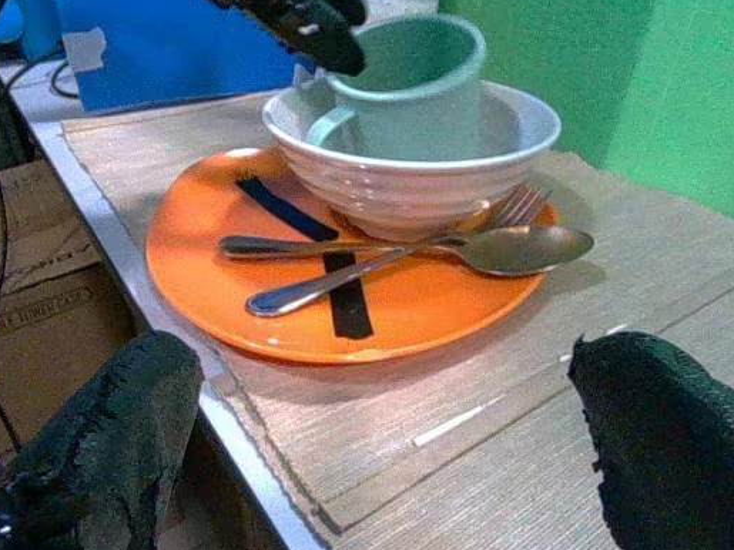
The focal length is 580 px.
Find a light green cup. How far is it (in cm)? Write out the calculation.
Location: (412, 104)
Endpoints: (329, 83), (478, 89)
Apparent size = √((478 − 329)² + (89 − 83)²) = 149 px
Actual size ≈ 7.6 cm
Distance from the camera = focal length × actual size ÷ apparent size = 580 × 7.6 ÷ 149 = 29.6 cm
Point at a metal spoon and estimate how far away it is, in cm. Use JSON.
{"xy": [510, 251], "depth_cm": 28.3}
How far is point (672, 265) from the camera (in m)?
0.32
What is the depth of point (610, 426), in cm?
8.6
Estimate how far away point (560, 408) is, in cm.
23.9
